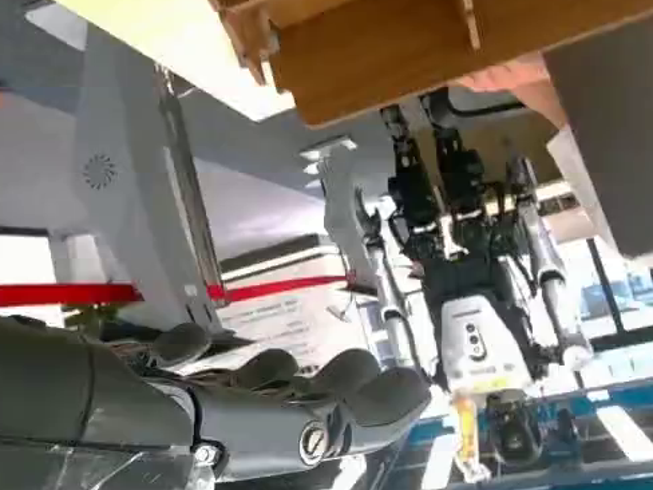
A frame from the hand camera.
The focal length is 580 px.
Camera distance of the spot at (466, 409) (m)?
2.15 meters
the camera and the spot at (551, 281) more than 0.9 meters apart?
yes
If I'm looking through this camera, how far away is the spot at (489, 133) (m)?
2.32 meters
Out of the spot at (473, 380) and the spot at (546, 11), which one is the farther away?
the spot at (473, 380)
